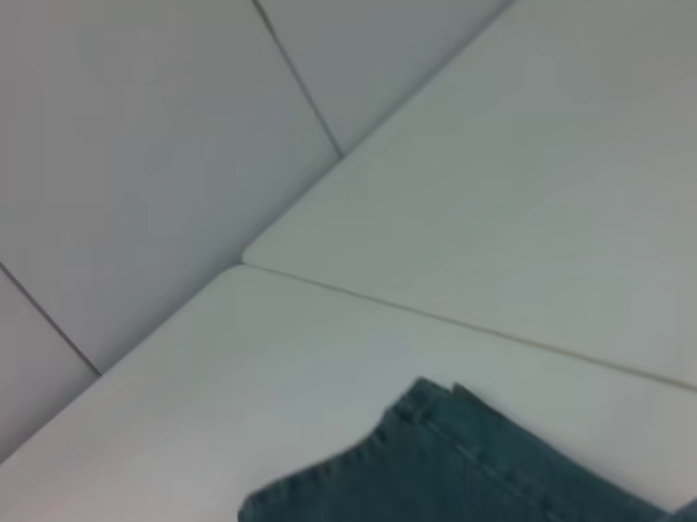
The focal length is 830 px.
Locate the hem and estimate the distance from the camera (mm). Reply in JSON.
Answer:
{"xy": [335, 466], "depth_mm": 603}

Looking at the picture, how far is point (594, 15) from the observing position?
3.318 feet

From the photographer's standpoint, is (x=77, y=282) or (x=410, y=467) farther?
(x=77, y=282)

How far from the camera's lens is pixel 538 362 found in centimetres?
57.7

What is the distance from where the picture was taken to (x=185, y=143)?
925mm

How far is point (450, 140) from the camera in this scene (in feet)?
3.104

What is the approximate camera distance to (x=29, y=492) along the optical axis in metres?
0.788

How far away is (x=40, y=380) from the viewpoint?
885mm

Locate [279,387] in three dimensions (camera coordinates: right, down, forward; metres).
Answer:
(-0.060, 0.110, 0.726)

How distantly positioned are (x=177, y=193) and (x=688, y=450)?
630 mm

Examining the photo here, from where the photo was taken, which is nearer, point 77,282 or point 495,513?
point 495,513

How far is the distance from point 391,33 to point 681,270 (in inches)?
23.65

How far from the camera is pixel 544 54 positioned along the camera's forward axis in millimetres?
998

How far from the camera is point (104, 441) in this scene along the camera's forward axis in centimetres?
79.6

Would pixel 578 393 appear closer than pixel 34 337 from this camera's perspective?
Yes

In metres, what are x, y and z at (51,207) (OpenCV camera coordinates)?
(-0.298, -0.054, 0.853)

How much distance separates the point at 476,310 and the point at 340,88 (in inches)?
18.04

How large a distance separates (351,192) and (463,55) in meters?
0.300
